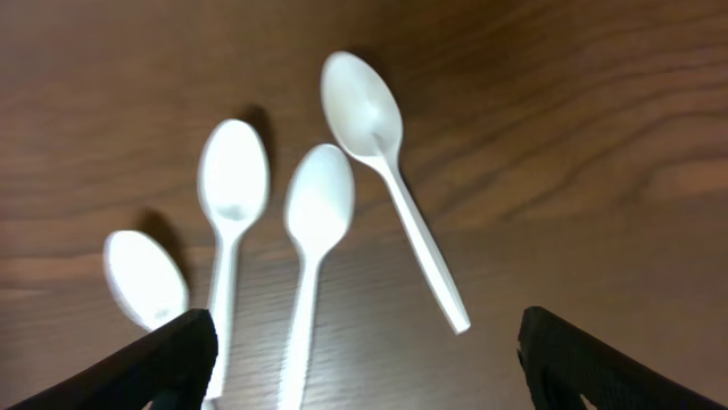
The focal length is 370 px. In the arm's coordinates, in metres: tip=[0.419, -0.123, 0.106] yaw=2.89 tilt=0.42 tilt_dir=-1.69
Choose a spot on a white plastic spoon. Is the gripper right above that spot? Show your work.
White plastic spoon: pixel (233, 161)
Spot straight below the gripper: (373, 261)
Offset right in the picture ≈ -0.080 m
Offset up in the picture ≈ 0.057 m
Picture right, in the arm's axes = (cos(yaw), sin(yaw)) = (cos(2.89), sin(2.89)) = (-0.969, 0.249)
Picture up, in the arm's axes = (-sin(yaw), cos(yaw)) = (-0.249, -0.969)
Move = offset right × picture right + offset up × picture up = -0.080 × (-0.969, 0.249) + 0.057 × (-0.249, -0.969) = (0.063, -0.075) m
New position = tip + move = (0.419, -0.123) + (0.063, -0.075) = (0.482, -0.198) m
Distance to move = √(0.063² + (-0.075)²) = 0.098 m
Lined up (within 0.02 m)? 0.098 ≥ 0.02, so no
